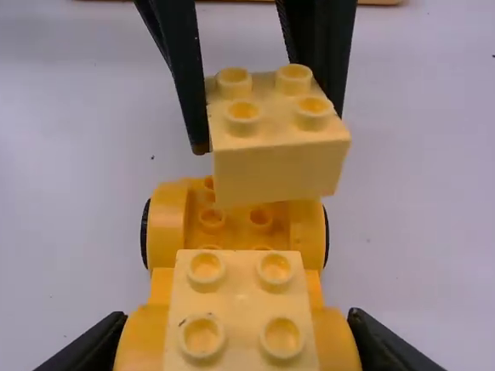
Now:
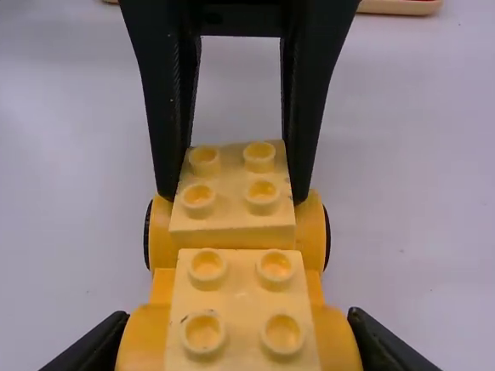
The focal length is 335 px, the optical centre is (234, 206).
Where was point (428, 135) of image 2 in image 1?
[393, 122]
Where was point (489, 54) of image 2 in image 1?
[453, 42]
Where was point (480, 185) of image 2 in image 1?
[441, 169]
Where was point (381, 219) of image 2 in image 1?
[346, 205]
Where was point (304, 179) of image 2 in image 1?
moved
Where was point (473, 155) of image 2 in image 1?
[435, 139]
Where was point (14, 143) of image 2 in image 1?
out of view
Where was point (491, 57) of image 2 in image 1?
[454, 44]
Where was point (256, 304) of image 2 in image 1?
moved
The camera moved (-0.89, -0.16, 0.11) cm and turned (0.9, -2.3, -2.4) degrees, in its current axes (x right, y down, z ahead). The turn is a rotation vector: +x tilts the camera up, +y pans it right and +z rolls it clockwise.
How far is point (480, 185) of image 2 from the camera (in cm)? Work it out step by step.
Match in image 1: (441, 169)
Lens distortion: small
Without the rotation = (441, 169) rotated by (-0.9, 2.3, 2.4) degrees = (461, 183)
Parallax in x = 461 - 480 = -19 px
Pixels from centre = 461 - 234 = 227 px
Depth = (focal length · move right - pixels from centre · move ahead) / parallax = (335 · (-0.89) - 227 · 0.11) / (-19) = (-298.15 - 24.97) / (-19) = -323.12 / (-19) = 17.0 cm
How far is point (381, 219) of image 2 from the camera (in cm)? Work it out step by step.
Match in image 1: (346, 205)
Lens distortion: small
Without the rotation = (346, 205) rotated by (-0.9, 2.3, 2.4) degrees = (361, 215)
Parallax in x = 361 - 381 = -20 px
Pixels from centre = 361 - 234 = 127 px
Depth = (focal length · move right - pixels from centre · move ahead) / parallax = (335 · (-0.89) - 127 · 0.11) / (-20) = (-298.15 - 13.97) / (-20) = -312.12 / (-20) = 15.6 cm
